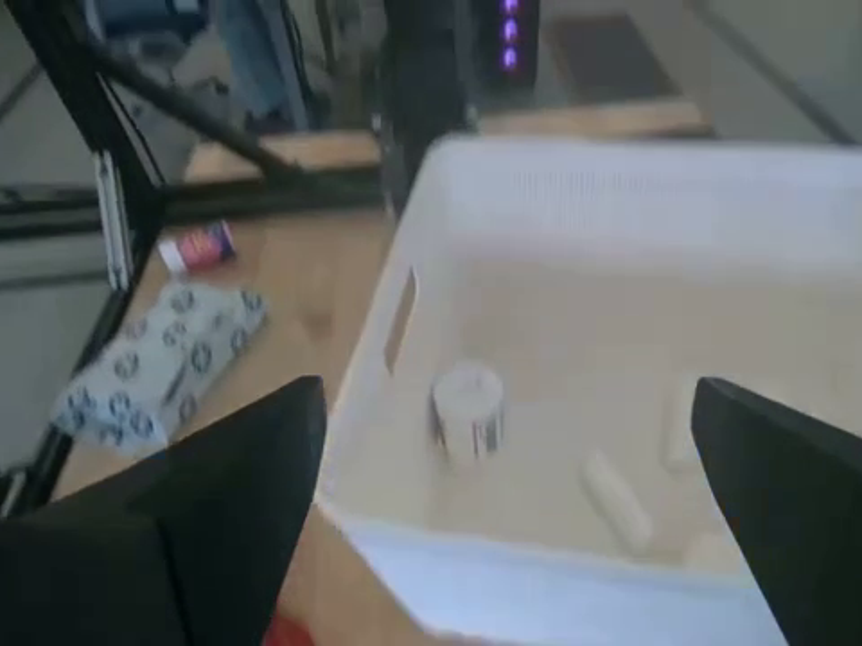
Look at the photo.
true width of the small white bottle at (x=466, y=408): 5.1 cm
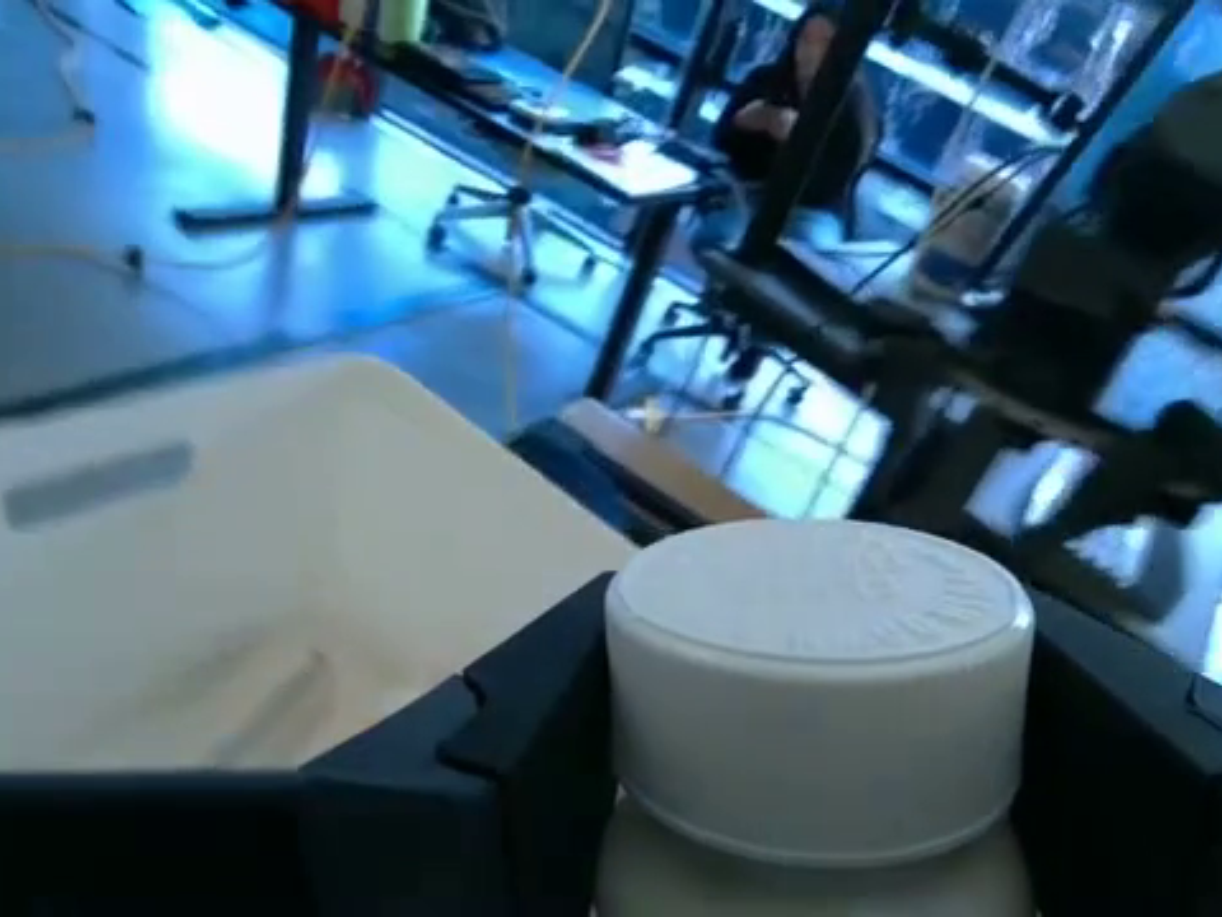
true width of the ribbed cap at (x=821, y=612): 4.0 cm
